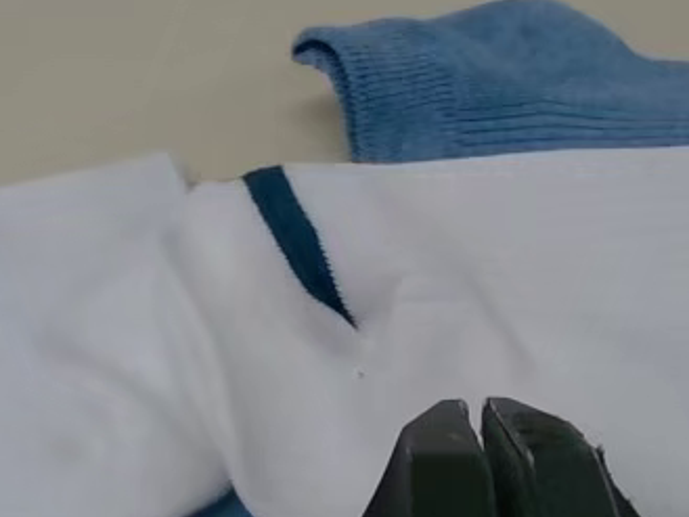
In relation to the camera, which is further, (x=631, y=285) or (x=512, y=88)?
(x=512, y=88)

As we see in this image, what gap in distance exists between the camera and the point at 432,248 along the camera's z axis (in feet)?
0.441

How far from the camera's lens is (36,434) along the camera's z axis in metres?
0.121

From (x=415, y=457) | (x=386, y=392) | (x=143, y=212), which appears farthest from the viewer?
(x=143, y=212)

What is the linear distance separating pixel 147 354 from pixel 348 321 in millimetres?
30

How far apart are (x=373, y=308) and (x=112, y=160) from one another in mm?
84

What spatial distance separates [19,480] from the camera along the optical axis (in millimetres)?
116

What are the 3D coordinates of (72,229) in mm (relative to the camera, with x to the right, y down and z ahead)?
(-51, -5, 162)

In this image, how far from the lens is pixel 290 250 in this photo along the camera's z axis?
0.129 m

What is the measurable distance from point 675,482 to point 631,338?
2.5 cm

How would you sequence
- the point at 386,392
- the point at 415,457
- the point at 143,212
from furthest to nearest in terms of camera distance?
the point at 143,212 > the point at 386,392 > the point at 415,457

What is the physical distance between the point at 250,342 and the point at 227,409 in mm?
11

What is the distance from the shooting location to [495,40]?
0.198 meters

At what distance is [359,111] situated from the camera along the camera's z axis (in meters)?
0.176

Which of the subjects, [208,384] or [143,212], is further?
[143,212]

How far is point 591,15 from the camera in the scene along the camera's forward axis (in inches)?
8.29

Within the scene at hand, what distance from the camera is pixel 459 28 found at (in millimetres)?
200

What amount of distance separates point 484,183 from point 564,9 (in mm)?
81

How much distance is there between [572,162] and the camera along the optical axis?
0.151 meters

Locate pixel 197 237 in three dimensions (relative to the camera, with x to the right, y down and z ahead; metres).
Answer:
(-0.023, -0.003, 0.132)

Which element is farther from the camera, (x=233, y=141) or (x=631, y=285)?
(x=233, y=141)

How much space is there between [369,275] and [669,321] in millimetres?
48

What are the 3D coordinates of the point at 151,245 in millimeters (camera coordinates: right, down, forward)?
(-31, -2, 139)
